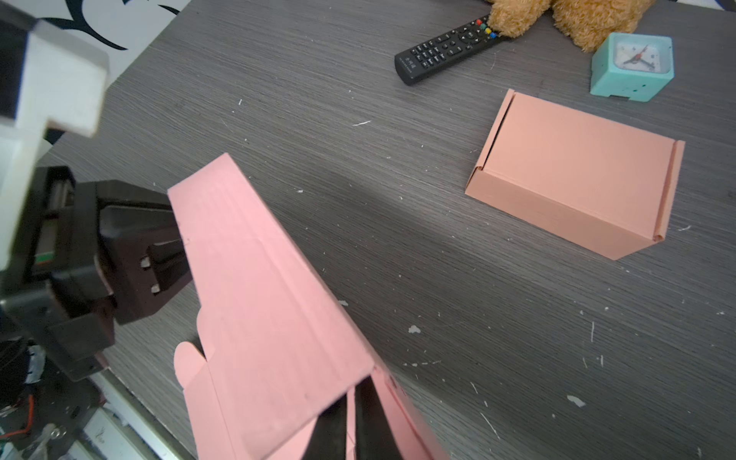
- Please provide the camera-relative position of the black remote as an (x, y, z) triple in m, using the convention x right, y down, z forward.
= 0.085, -0.202, 0.328
